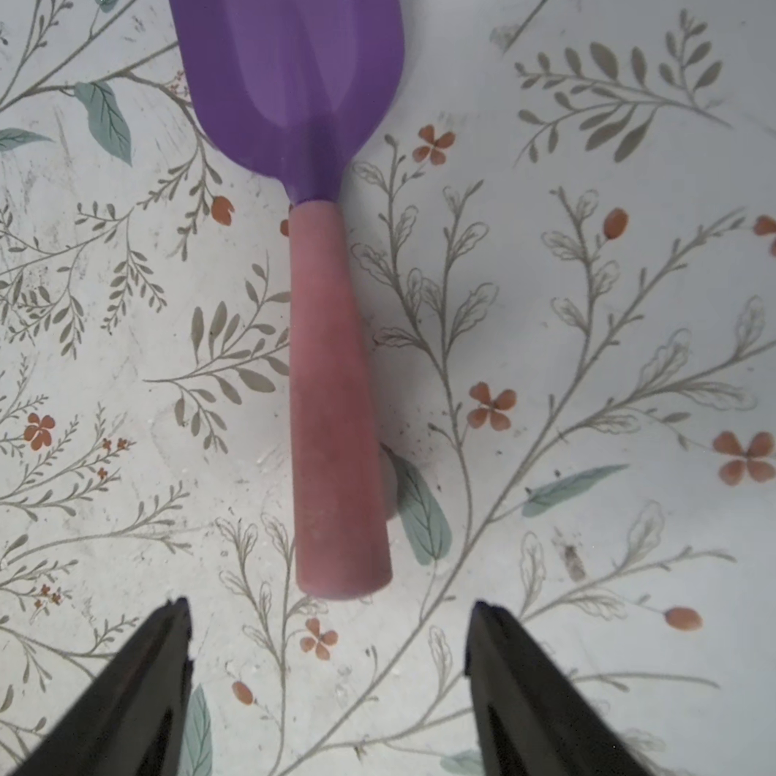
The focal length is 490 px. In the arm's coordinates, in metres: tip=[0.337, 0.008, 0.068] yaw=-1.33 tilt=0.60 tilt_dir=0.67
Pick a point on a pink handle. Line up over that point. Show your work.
Pink handle: pixel (338, 502)
Where the gripper would land: (370, 579)
Offset right in the image ~ -0.008 m
Offset up in the image ~ 0.017 m
Image right, in the arm's axes = (cos(yaw), sin(yaw)) = (cos(-1.33), sin(-1.33)) = (0.238, -0.971)
Image up, in the arm's axes = (-sin(yaw), cos(yaw)) = (0.971, 0.238)
Move = offset right * image right + offset up * image up = -0.008 * (0.238, -0.971) + 0.017 * (0.971, 0.238) = (0.015, 0.012) m
Goal = tip + move = (0.337, 0.008) + (0.015, 0.012) = (0.352, 0.020) m
Length of the move = sqrt(0.015**2 + 0.012**2) = 0.019 m
Lined up before moving (within 0.02 m)? 0.019 < 0.02, so yes
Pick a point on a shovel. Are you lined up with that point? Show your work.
Shovel: pixel (285, 3)
Where the gripper would land: (370, 579)
Offset right in the image ~ -0.029 m
Offset up in the image ~ 0.156 m
Image right, in the arm's axes = (cos(yaw), sin(yaw)) = (cos(-1.33), sin(-1.33)) = (0.238, -0.971)
Image up, in the arm's axes = (-sin(yaw), cos(yaw)) = (0.971, 0.238)
Move = offset right * image right + offset up * image up = -0.029 * (0.238, -0.971) + 0.156 * (0.971, 0.238) = (0.145, 0.065) m
Goal = tip + move = (0.337, 0.008) + (0.145, 0.065) = (0.482, 0.073) m
Length of the move = sqrt(0.145**2 + 0.065**2) = 0.159 m
Lined up (within 0.02 m)? 0.159 >= 0.02, so no
